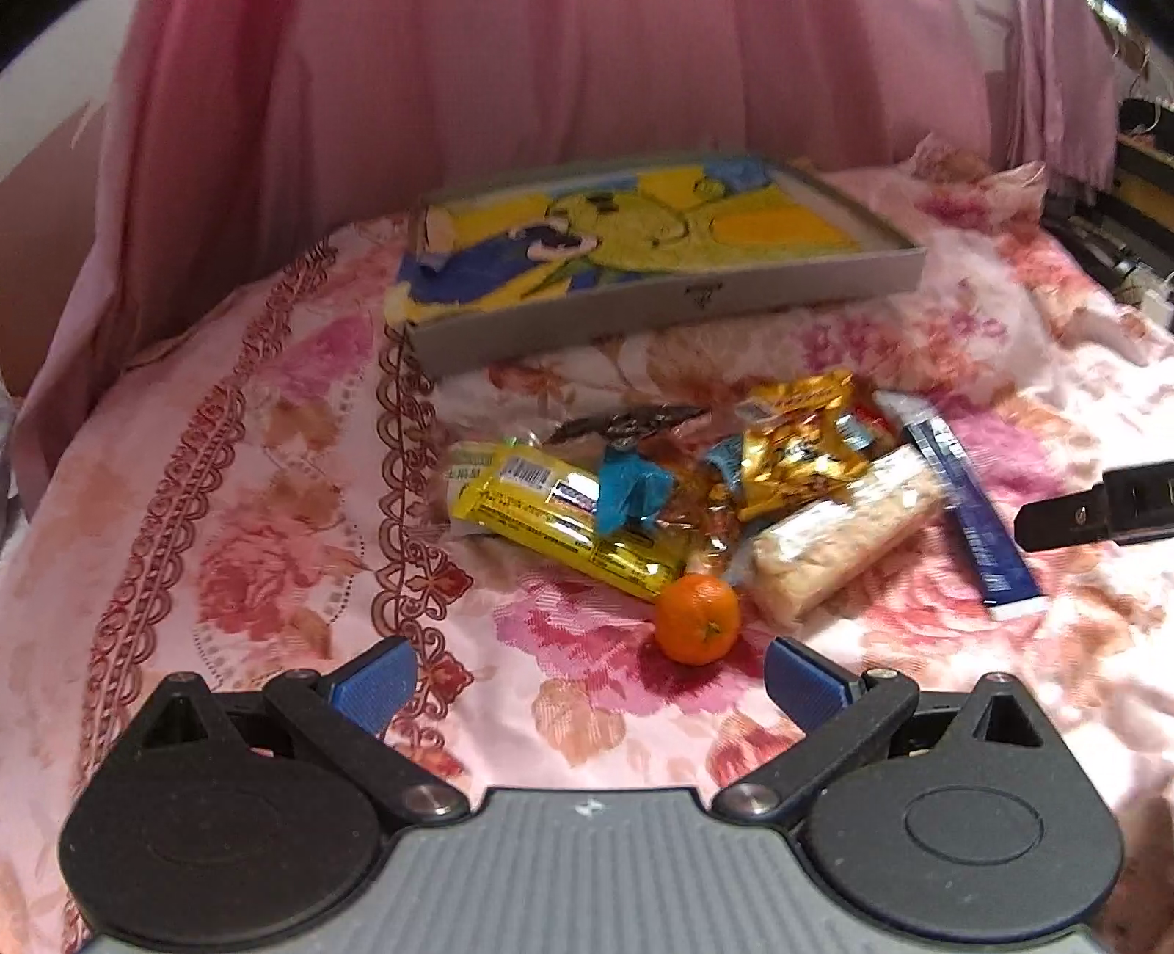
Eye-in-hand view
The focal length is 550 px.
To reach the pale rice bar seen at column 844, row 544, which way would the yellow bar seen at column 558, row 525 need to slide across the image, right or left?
right

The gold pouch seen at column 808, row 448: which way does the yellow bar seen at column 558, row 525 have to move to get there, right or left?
right

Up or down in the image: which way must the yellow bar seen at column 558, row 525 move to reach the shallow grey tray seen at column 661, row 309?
up

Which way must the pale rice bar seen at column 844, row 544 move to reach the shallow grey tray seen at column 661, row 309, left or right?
left

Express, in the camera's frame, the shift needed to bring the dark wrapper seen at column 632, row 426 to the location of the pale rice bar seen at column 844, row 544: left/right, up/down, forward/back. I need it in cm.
right: 9.0; down: 5.9; back: 6.2

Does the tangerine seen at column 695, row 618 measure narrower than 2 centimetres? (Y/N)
N

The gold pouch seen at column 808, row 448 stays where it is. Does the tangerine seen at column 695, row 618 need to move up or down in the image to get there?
up

